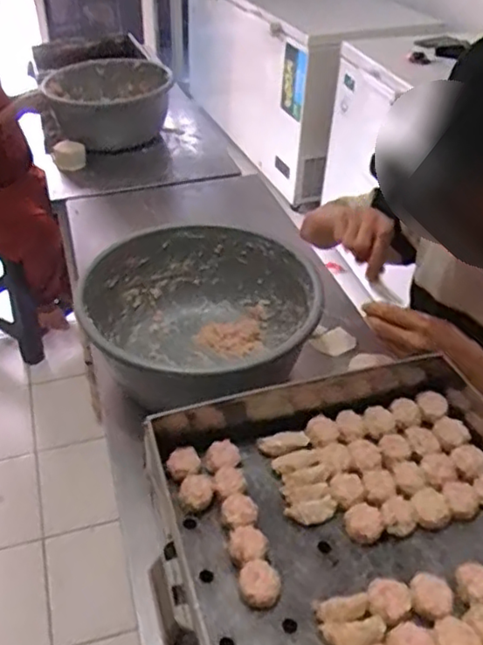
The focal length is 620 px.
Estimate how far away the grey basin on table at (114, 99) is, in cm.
184.4
